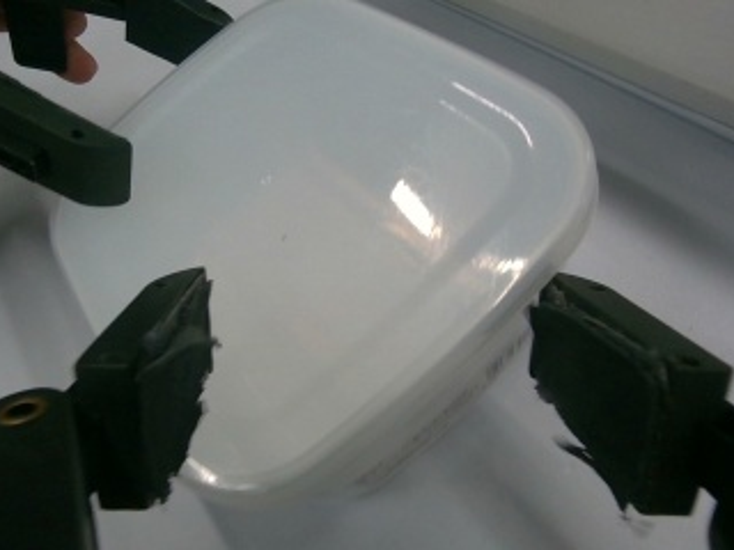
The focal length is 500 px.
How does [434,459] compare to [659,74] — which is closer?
[434,459]

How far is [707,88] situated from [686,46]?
0.067 ft

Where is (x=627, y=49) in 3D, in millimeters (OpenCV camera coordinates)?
(91, -80, 182)

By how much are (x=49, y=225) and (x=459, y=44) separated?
21.1 centimetres

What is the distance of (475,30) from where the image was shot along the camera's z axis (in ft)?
0.748

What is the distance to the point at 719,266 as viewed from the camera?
155mm

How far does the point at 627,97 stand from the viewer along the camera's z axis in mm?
192

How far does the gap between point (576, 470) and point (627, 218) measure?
83 millimetres

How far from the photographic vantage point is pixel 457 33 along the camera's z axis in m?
0.231

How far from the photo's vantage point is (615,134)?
0.186 m

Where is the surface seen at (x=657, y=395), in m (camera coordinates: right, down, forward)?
(0.040, 0.017, 0.072)

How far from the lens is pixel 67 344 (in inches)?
7.60

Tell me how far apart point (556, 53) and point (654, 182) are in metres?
0.069

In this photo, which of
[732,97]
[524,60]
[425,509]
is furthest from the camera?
[524,60]

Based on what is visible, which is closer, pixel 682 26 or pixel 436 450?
pixel 436 450

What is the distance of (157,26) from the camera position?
0.172 meters

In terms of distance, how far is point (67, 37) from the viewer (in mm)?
173
